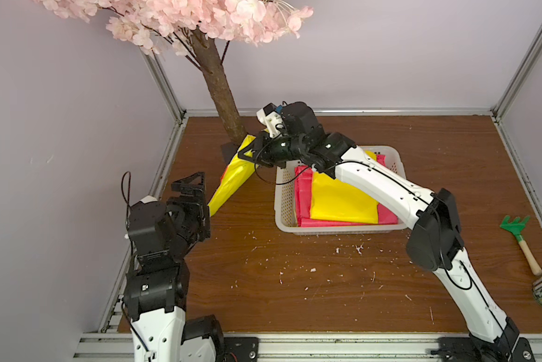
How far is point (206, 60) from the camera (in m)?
0.80
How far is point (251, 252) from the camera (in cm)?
91.4
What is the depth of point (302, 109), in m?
0.66
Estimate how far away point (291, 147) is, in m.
0.73
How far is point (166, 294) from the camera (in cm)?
50.4
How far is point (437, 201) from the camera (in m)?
0.57
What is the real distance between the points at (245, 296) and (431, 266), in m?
0.49
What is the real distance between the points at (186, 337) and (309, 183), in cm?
45.1
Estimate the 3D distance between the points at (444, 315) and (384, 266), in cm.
17.6
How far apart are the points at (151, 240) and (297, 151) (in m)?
0.31
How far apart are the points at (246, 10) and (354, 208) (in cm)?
56.7
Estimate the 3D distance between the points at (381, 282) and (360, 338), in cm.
13.6
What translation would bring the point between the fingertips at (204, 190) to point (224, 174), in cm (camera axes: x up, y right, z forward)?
2.9, 3.1, 5.1
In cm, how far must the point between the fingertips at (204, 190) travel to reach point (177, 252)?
18.3
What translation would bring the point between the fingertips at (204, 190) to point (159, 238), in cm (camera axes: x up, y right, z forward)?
-4.6, 0.2, -21.4
